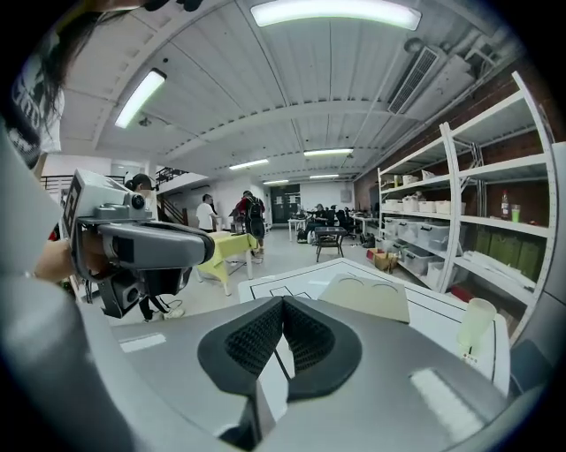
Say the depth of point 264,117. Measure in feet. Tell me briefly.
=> Close to 6 feet.
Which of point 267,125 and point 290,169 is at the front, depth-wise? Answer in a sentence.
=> Point 267,125 is closer to the camera.
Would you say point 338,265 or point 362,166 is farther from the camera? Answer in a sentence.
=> Point 362,166 lies farther out.
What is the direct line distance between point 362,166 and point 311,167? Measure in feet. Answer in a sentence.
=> They're about 7 feet apart.
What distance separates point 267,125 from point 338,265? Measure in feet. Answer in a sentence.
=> I'd say 10 feet.
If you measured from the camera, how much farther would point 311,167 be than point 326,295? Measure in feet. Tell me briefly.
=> 16 feet more distance.
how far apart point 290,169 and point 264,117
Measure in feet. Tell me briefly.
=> Roughly 11 feet.
